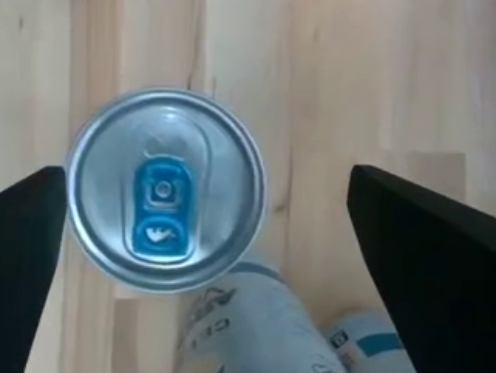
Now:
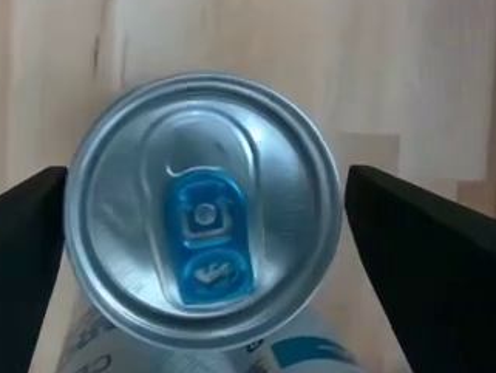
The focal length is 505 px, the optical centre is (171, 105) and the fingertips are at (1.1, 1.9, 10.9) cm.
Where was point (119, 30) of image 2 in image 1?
[208, 67]
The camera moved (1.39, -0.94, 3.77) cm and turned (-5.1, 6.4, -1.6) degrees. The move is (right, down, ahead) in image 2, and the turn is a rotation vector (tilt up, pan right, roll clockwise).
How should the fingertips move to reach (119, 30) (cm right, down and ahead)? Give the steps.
Same point in image 1: (208, 67)
Lens distortion: small
Corrected for the turn = (208, 67) rotated by (5.1, -6.4, 1.6) degrees = (153, 22)
Shift in x = 153 - 119 = 34 px
Pixels from centre = 153 - 171 = -18 px
Depth = (focal length × move right - pixels from centre × move ahead) / shift = (505 × 1.39 - (-18) × 3.77) / 34 = (701.95 - (-67.86)) / 34 = 769.81 / 34 = 22.6 cm
Right of the camera = (x - centre x) × depth / focal length = (119 - 171) × 22.6 / 505 = -2.3 cm
Down from the camera = (y - centre y) × depth / focal length = (30 - 105) × 22.6 / 505 = -3.4 cm
From the fingertips = (right, down, depth) - fingertips = (-2.3, -3.4, 22.6) - (1.1, 1.9, 10.9) = (-3.4, -5.3, 11.7) cm
Between the fingers? no
